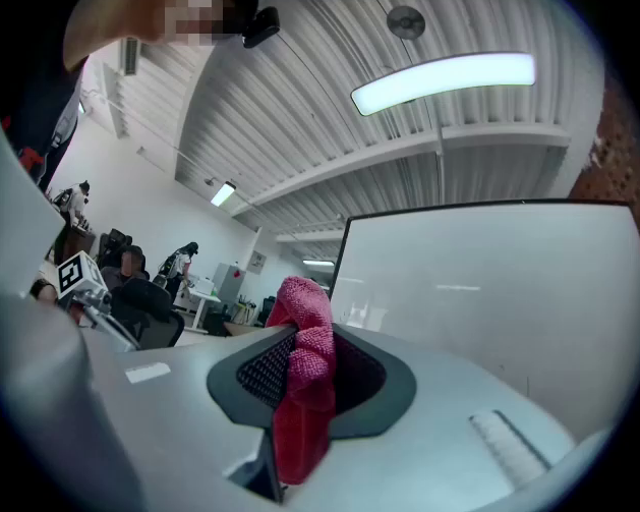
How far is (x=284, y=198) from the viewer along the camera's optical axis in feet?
8.191

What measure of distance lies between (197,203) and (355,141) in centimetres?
366.3

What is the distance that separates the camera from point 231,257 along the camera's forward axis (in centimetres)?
359.8

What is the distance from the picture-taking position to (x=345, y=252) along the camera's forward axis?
0.585m

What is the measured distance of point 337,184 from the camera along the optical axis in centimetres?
196.3

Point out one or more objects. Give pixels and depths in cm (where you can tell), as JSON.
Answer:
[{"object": "cloth", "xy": [307, 371], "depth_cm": 8.2}, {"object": "whiteboard", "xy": [483, 290]}]

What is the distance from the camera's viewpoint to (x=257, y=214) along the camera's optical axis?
3143mm

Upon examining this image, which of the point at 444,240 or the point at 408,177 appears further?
the point at 408,177

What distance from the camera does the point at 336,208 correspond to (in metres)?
2.428

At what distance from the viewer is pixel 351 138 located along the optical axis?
132.1cm

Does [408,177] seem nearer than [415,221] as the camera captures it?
No

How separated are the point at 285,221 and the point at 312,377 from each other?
3323 millimetres

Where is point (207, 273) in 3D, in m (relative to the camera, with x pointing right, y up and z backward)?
(-2.682, -0.444, -3.185)

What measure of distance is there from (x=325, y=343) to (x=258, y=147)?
2.215 meters

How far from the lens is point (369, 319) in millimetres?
433

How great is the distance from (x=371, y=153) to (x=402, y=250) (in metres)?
1.300

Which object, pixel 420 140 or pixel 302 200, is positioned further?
pixel 302 200

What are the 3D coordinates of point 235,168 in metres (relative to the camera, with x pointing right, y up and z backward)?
(-1.322, 1.357, -2.012)
